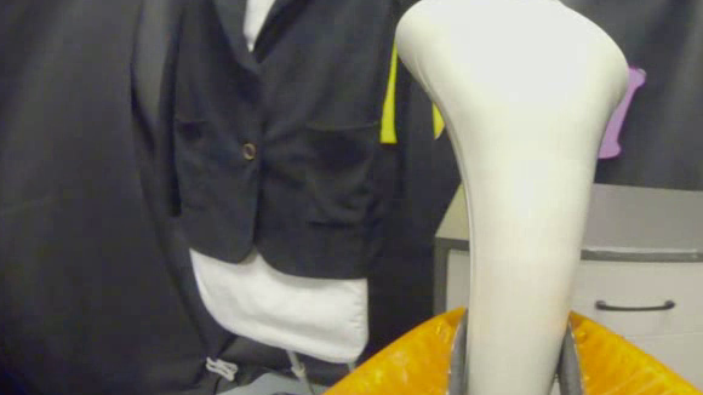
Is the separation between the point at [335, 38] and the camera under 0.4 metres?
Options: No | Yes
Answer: No
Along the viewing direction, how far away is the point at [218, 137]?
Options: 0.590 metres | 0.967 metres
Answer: 0.590 metres
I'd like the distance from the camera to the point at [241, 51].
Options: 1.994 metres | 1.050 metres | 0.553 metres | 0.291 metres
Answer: 0.553 metres
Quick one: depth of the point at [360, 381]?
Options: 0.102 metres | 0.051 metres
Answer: 0.102 metres
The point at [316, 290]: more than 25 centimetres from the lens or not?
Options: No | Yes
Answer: Yes
